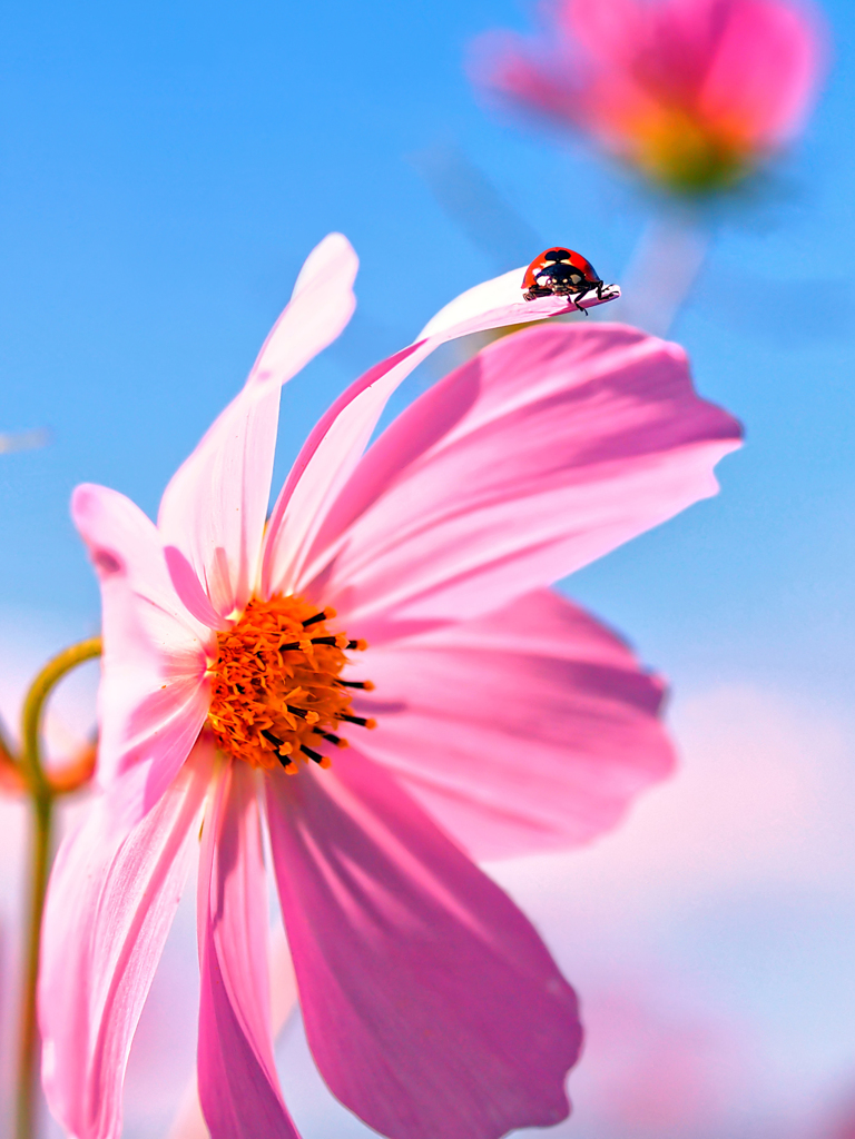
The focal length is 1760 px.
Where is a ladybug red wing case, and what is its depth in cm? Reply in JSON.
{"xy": [561, 276], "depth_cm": 13.2}
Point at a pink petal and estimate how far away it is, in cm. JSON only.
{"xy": [518, 475], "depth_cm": 14.8}
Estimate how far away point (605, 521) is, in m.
0.15
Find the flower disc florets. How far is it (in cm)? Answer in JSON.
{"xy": [283, 685], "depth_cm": 15.2}
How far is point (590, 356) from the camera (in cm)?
14.3
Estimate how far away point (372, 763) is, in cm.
15.8
